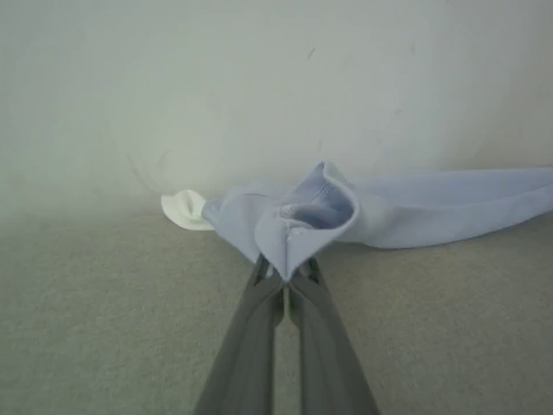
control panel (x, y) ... Control panel not found
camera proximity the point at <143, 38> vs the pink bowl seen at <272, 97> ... No pink bowl visible
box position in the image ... Not found
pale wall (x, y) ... <275, 86>
